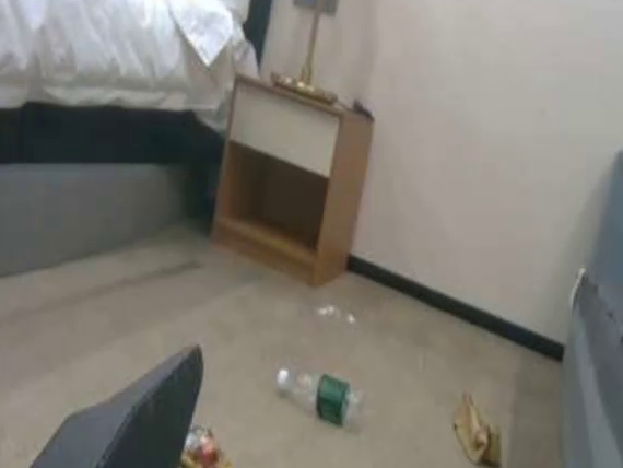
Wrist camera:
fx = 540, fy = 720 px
Point [543, 383] and point [149, 18]: distance, in m?
1.35 meters
What's nearer the camera in this picture, point [115, 363] or point [543, 383]?
point [115, 363]
is the camera less than 3 meters away from point [149, 18]
Return a boolean.
true
point [153, 166] or point [66, 377] nearer to camera
point [66, 377]
Calculate the distance from point [153, 166] to point [66, 377]. Give it in m.
0.79 meters
How far off is point [365, 314] from point [115, 363], in m?
0.81 meters
is the camera less than 0.63 meters away from point [92, 190]
Return a boolean.
false
